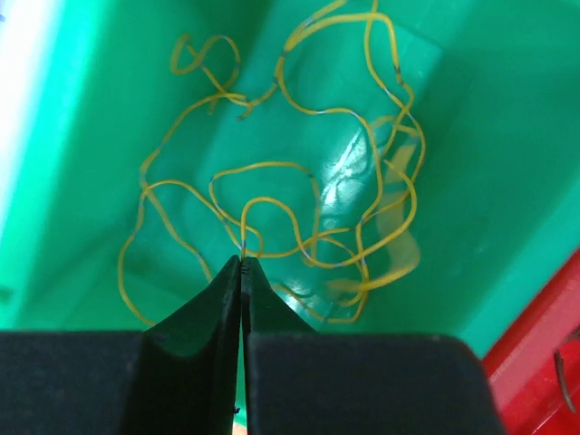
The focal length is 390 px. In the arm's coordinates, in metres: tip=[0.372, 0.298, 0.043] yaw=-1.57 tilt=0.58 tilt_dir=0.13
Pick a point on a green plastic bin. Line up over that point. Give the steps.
Green plastic bin: at (505, 189)
Spot straight below the gripper: (251, 245)
Offset right in the picture ≈ 0.072 m
Offset up in the picture ≈ 0.039 m
Picture right, in the arm's axes = (cos(yaw), sin(yaw)) = (cos(-1.57), sin(-1.57)) = (0.001, -1.000)
Picture up, in the arm's axes = (-sin(yaw), cos(yaw)) = (1.000, 0.001)
Move = offset right × picture right + offset up × picture up = 0.072 × (0.001, -1.000) + 0.039 × (1.000, 0.001) = (0.039, -0.072) m
New position = tip + move = (0.372, 0.298) + (0.039, -0.072) = (0.411, 0.226) m
Length of the move = √(0.039² + (-0.072)²) = 0.082 m
Lined up already (within 0.02 m)? 0.082 ≥ 0.02, so no
